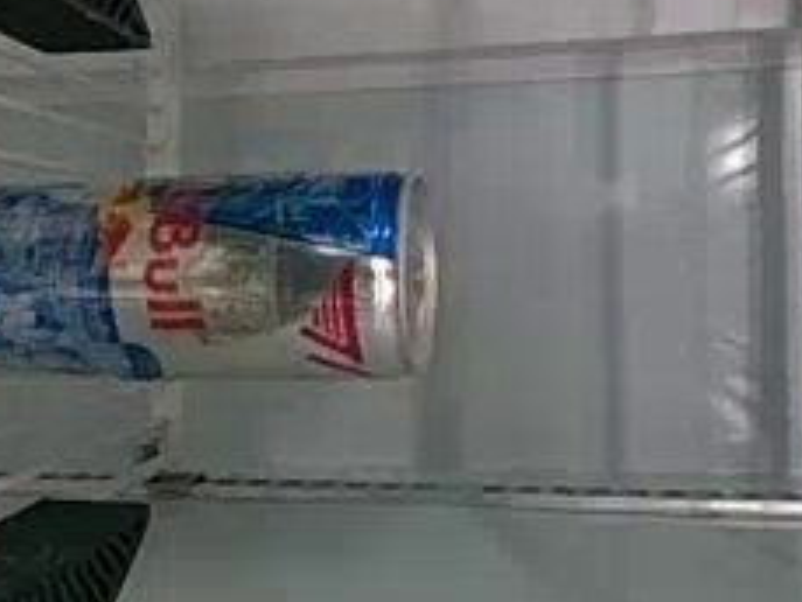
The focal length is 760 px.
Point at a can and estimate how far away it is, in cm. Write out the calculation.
Location: (169, 278)
Edge pixels: (159, 179), (162, 375)
Span in pixels = √((162 − 159)² + (375 − 179)²) = 196 px
Actual span ≈ 4.7 cm
Distance from the camera = focal length × actual span ÷ span in pixels = 760 × 4.7 ÷ 196 = 18.2 cm
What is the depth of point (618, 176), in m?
0.330
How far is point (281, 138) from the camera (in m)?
0.344
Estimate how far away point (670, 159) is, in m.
0.328
